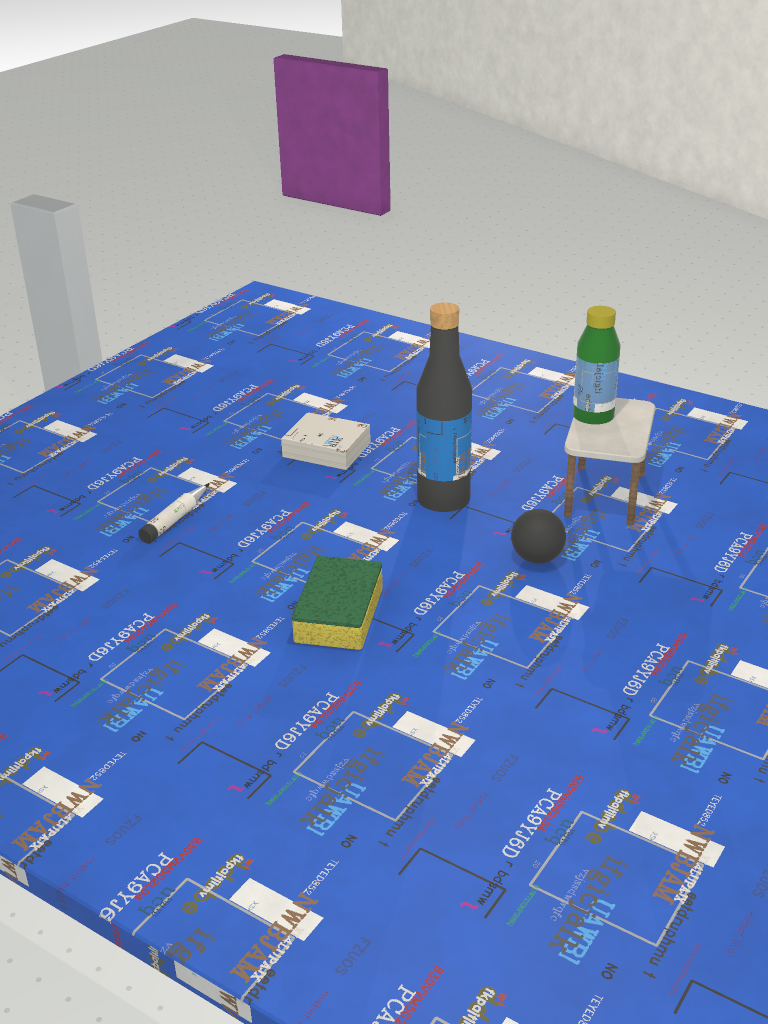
Which object has the greater depth, the point at column 635, row 200 or the point at column 582, row 350? Answer: The point at column 635, row 200.
Which object has the greater depth, the ball near column 538, row 536 or the box near column 326, row 440? Answer: The box.
Which object has the greater depth, the point at column 244, row 709 or the bottle near column 597, row 368? Answer: The bottle near column 597, row 368.
Depth reading at the marker near column 170, row 515? (in centimetres) Answer: 137cm.
depth check: the point at column 352, row 427 vs the point at column 519, row 538, which is farther Answer: The point at column 352, row 427.
how far is the bottle near column 597, row 368 from the point at column 635, row 461 in real life
(in centimetres) Answer: 11cm.
